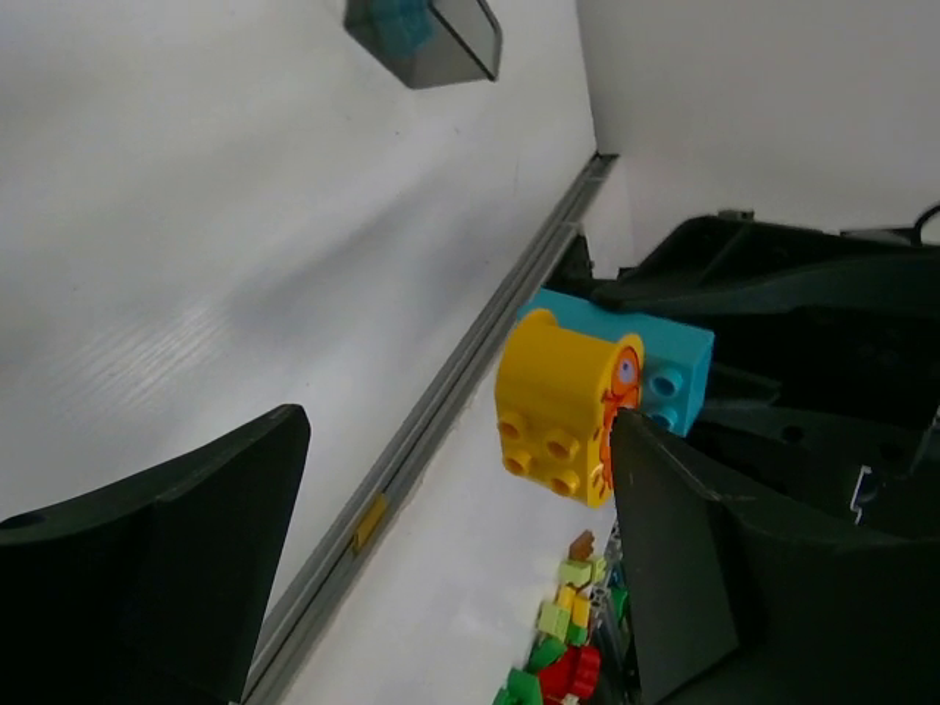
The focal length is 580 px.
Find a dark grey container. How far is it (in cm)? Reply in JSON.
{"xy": [442, 35], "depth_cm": 32.3}
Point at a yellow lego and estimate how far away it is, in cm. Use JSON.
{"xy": [558, 398], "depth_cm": 16.0}
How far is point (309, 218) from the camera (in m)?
0.323
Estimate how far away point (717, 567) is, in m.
0.074
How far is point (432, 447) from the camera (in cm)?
44.8
